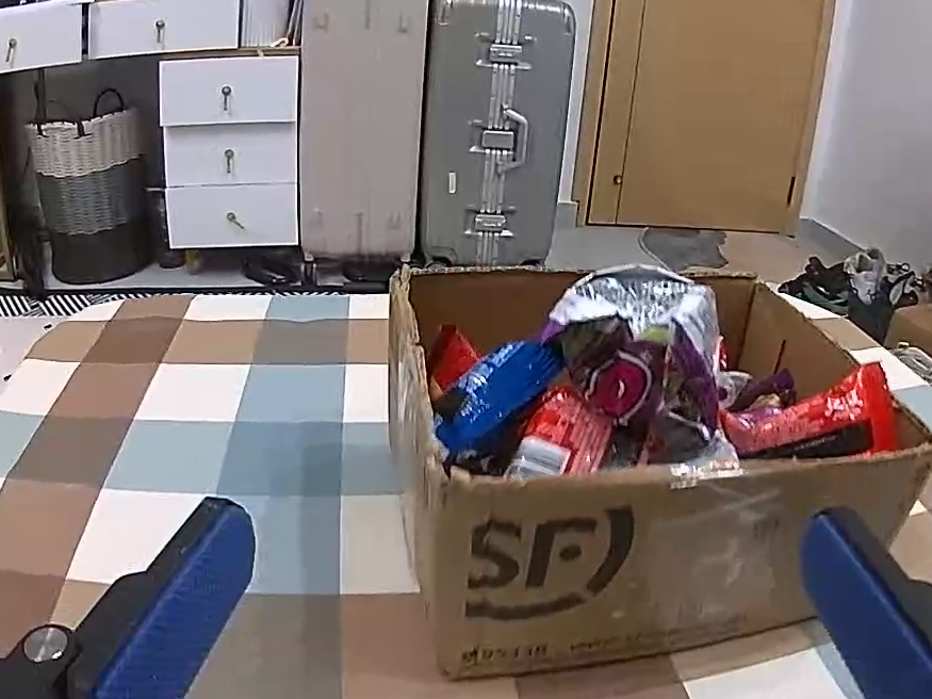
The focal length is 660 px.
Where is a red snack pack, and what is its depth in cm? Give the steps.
Pixel: (569, 438)
Endpoints: (524, 427), (606, 458)
Apparent span = sqrt((606 - 524)^2 + (458 - 427)^2) = 88 px
Actual span: about 3.4 cm
Depth = focal length * actual span / apparent span = 660 * 3.4 / 88 = 25.5 cm
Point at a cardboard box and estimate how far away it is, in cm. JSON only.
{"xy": [929, 327], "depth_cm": 158.8}
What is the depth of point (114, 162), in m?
1.657
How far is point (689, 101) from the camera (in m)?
2.554
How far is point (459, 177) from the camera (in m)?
1.874
